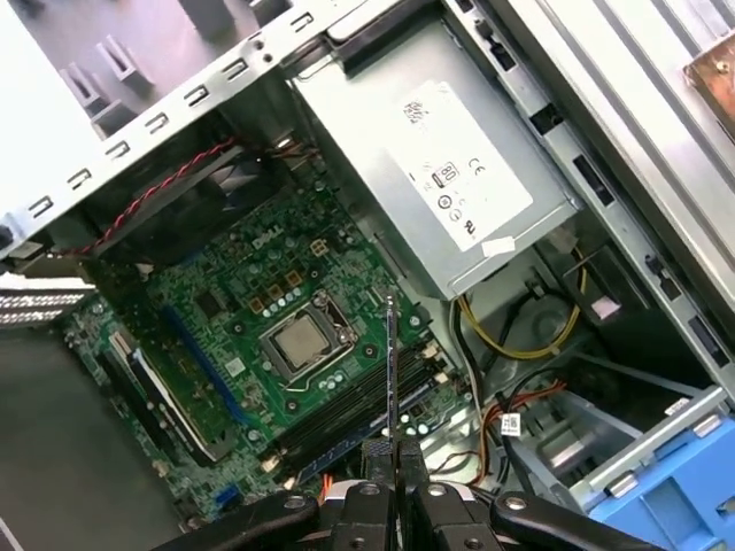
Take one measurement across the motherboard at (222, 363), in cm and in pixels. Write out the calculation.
Actual size ≈ 24.5 cm
Edge pixels: (118, 410), (397, 284)
Size in pixels = √((397 - 118)² + (410 - 284)²) = 306 px
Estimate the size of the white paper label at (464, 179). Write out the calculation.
Actual size ≈ 7.8 cm
Edge pixels: (404, 99), (499, 227)
Size in pixels = √((499 - 404)² + (227 - 99)²) = 159 px
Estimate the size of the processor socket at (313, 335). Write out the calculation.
Actual size ≈ 6.7 cm
Edge pixels: (273, 366), (341, 315)
Size in pixels = √((341 - 273)² + (366 - 315)²) = 85 px
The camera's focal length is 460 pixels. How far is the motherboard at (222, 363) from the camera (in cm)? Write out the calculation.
Depth = focal length × actual size / size in pixels = 460 × 24.5 / 306 = 36.8 cm
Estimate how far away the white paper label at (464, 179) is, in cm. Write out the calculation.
Depth = focal length × actual size / size in pixels = 460 × 7.8 / 159 = 22.6 cm
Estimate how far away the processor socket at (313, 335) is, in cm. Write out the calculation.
Depth = focal length × actual size / size in pixels = 460 × 6.7 / 85 = 36.3 cm
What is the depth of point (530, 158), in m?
0.220
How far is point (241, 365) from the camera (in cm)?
36.2
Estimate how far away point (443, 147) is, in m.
0.221
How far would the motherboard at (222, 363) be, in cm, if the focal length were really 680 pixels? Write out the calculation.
Depth = focal length × actual size / size in pixels = 680 × 24.5 / 306 = 54.4 cm
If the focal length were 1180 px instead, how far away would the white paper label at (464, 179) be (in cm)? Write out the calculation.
Depth = focal length × actual size / size in pixels = 1180 × 7.8 / 159 = 57.9 cm
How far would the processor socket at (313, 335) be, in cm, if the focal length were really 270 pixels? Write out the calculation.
Depth = focal length × actual size / size in pixels = 270 × 6.7 / 85 = 21.3 cm
